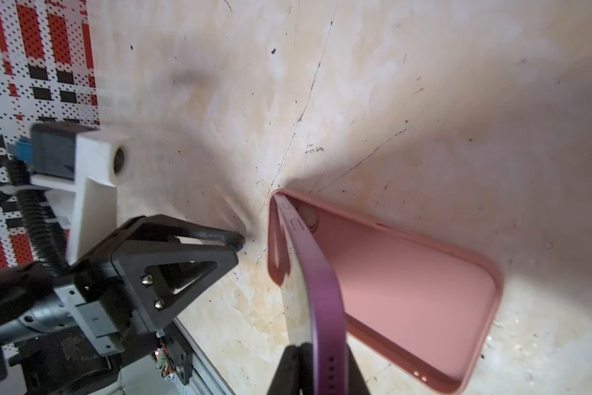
How far in front of the end effector tip, along its axis, is the case located at <415, 297>, in centimeters? Tell me briefly. Answer: I'd say 4.5 centimetres.
Should the TCP slide left or right to align with the case located at <415, 297>? Tell me briefly. Answer: Right, I think.
